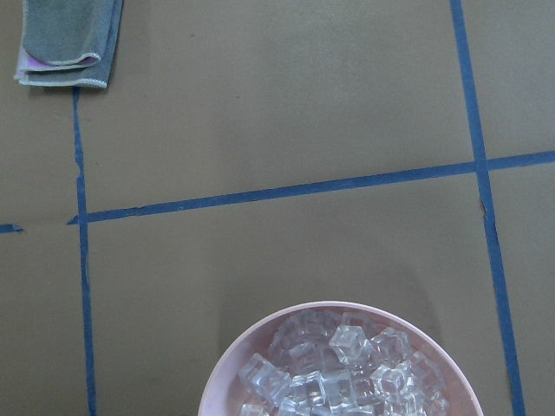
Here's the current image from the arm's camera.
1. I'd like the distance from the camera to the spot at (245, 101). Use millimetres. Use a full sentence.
The estimated depth of the spot at (245, 101) from the camera is 411 millimetres.
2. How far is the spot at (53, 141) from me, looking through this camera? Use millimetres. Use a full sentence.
From where the picture was taken, the spot at (53, 141) is about 448 millimetres away.
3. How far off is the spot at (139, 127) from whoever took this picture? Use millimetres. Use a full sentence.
From where the picture was taken, the spot at (139, 127) is about 431 millimetres away.
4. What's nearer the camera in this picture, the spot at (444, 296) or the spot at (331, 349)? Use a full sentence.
Comparing the spot at (444, 296) with the spot at (331, 349), the nearer to the camera is the spot at (331, 349).
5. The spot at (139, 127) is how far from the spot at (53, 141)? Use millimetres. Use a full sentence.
The actual distance between the spot at (53, 141) and the spot at (139, 127) is close to 105 millimetres.
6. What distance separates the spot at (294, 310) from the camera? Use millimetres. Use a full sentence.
The spot at (294, 310) is at a depth of 288 millimetres.
